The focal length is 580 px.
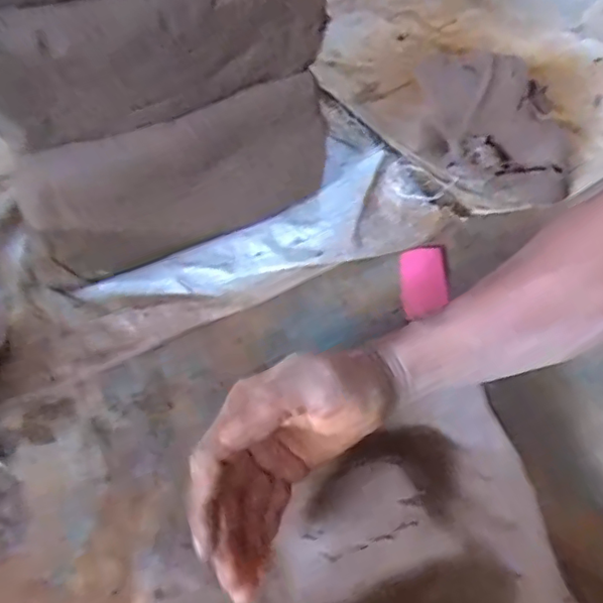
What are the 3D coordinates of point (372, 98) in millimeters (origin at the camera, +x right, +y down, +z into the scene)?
(112, -319, 877)

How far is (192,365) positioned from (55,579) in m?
0.19

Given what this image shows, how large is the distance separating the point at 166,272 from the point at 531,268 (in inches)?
15.74

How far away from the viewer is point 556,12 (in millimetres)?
999

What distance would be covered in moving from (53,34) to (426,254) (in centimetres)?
41.2

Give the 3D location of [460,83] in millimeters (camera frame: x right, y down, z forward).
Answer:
(187, -258, 653)

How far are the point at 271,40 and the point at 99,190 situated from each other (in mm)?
220

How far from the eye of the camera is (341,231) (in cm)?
65.7

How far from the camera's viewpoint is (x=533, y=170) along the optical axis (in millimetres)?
672

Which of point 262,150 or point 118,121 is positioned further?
point 262,150

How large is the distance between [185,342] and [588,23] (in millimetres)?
890

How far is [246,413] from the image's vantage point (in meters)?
0.32

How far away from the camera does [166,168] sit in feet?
1.92

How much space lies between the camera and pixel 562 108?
799 mm

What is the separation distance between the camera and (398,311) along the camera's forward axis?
593 millimetres

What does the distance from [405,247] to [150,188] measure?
0.28 metres

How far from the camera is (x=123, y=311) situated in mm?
605

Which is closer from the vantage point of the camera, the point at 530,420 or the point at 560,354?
the point at 560,354

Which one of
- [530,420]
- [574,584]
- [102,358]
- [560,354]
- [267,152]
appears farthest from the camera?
[267,152]

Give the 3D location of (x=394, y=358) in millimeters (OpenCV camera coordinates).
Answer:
(59, 35, 366)

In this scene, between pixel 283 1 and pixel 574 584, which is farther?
pixel 283 1

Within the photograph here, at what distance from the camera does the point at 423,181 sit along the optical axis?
705mm

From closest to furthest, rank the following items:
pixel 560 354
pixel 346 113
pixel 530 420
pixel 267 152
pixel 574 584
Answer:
pixel 560 354 → pixel 574 584 → pixel 530 420 → pixel 267 152 → pixel 346 113
